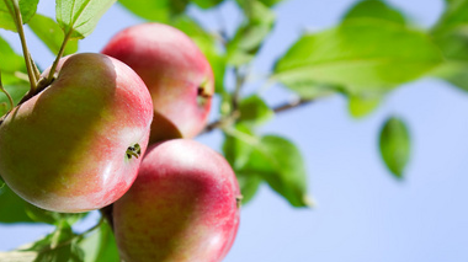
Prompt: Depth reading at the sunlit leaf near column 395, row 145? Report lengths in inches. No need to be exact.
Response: The camera is 24 in from the sunlit leaf near column 395, row 145.

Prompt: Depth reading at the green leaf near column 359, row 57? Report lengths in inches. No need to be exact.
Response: The camera is 18 in from the green leaf near column 359, row 57.

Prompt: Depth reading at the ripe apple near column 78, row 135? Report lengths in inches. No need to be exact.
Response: The camera is 12 in from the ripe apple near column 78, row 135.

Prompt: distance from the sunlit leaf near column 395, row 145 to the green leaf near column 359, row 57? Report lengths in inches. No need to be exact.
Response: Close to 6 in.

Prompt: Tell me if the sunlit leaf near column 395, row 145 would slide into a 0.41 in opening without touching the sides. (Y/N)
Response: N

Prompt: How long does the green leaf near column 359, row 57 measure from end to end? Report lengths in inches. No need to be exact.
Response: It's 4 in long.

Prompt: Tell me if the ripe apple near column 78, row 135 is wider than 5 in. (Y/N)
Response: N

